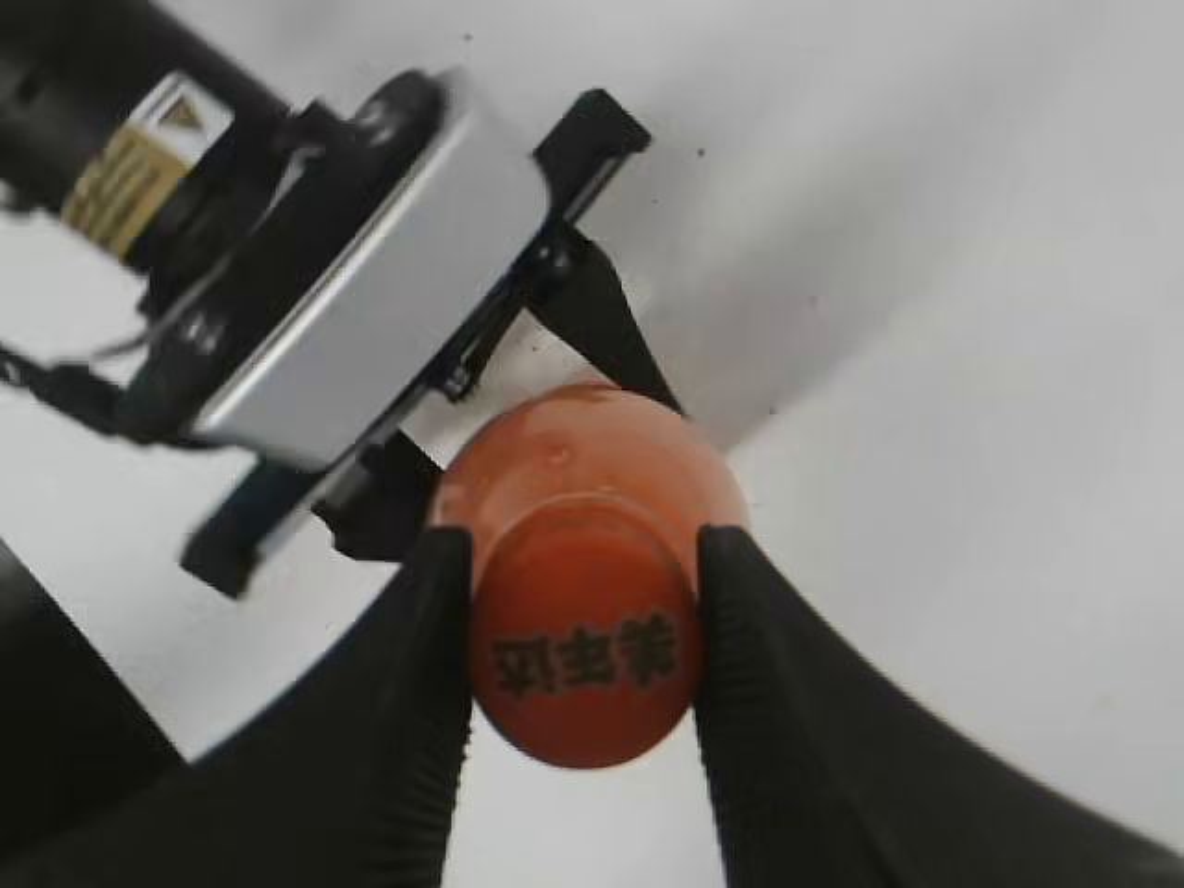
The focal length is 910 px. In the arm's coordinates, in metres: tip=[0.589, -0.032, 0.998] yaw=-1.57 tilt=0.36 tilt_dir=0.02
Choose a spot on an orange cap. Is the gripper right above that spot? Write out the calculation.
Orange cap: at (583, 646)
Where the gripper would land: (587, 600)
Offset right in the image: about -0.001 m
Offset up in the image: about 0.000 m
Image right, in the arm's axes = (cos(yaw), sin(yaw)) = (cos(-1.57), sin(-1.57)) = (0.001, -1.000)
Image up, in the arm's axes = (-sin(yaw), cos(yaw)) = (1.000, 0.001)
Move = offset right * image right + offset up * image up = -0.001 * (0.001, -1.000) + 0.000 * (1.000, 0.001) = (0.000, 0.001) m
Target = tip + move = (0.589, -0.032) + (0.000, 0.001) = (0.589, -0.031) m
Length of the move = sqrt(0.000^2 + 0.001^2) = 0.001 m
Lined up (within 0.02 m)? 0.001 < 0.02, so yes
